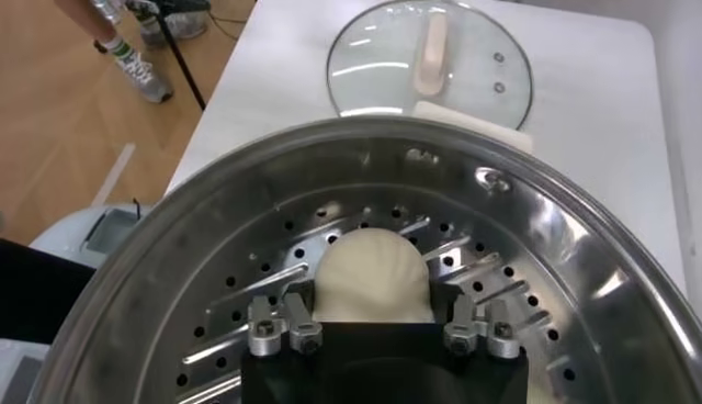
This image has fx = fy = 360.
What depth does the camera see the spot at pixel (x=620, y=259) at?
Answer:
Approx. 17.4 cm.
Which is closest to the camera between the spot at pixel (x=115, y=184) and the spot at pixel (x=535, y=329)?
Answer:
The spot at pixel (x=535, y=329).
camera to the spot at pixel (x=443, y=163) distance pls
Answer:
Approx. 22.6 cm.
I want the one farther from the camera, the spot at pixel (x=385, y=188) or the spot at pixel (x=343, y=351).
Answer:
The spot at pixel (x=385, y=188).
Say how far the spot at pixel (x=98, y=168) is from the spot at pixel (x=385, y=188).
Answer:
Approx. 142.4 cm.
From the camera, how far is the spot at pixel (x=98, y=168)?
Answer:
Approx. 130.6 cm.
